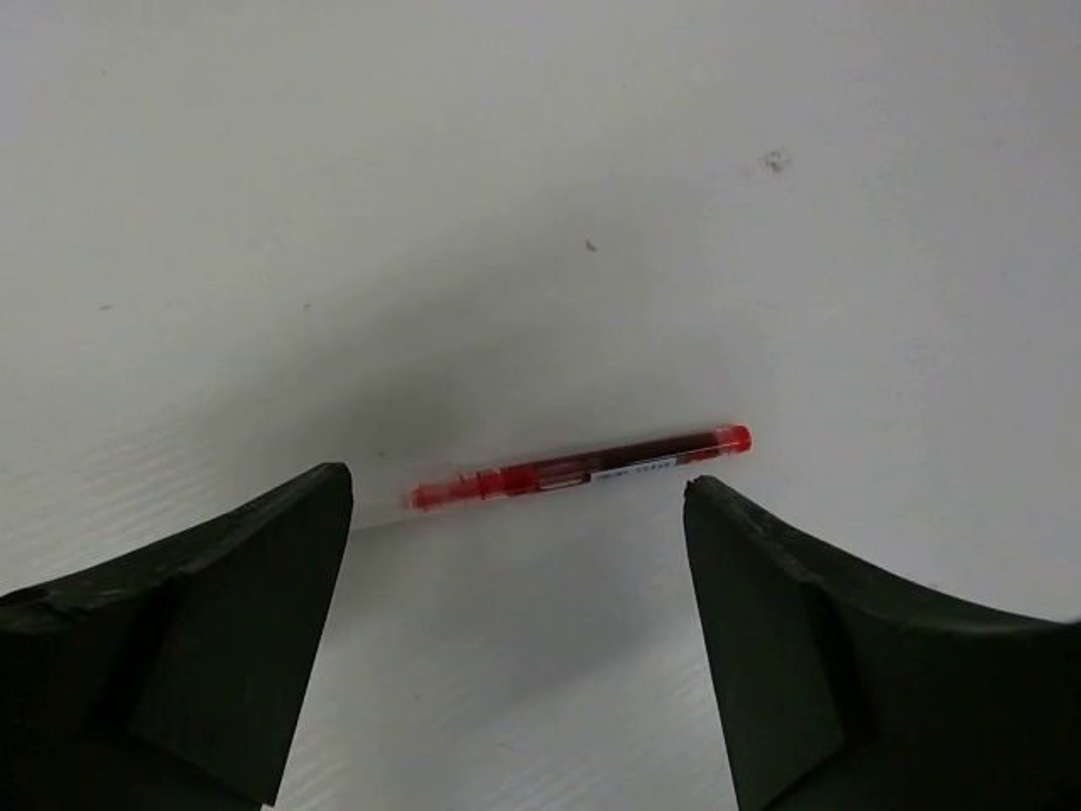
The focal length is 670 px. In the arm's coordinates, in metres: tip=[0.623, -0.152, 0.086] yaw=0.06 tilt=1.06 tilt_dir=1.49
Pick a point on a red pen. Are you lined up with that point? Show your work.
Red pen: pixel (610, 463)
Spot straight below the gripper: (477, 494)
Error right in the image: about 0.041 m
Error up in the image: about 0.011 m
Image right, in the arm's axes = (cos(yaw), sin(yaw)) = (cos(0.06), sin(0.06)) = (0.998, 0.060)
Image up, in the arm's axes = (-sin(yaw), cos(yaw)) = (-0.060, 0.998)
Move = error right * image right + error up * image up = 0.041 * (0.998, 0.060) + 0.011 * (-0.060, 0.998) = (0.040, 0.013) m
Target = tip + move = (0.623, -0.152) + (0.040, 0.013) = (0.663, -0.139) m
Length of the move = sqrt(0.040^2 + 0.013^2) = 0.042 m
Lined up (within 0.02 m)? 0.042 >= 0.02, so no
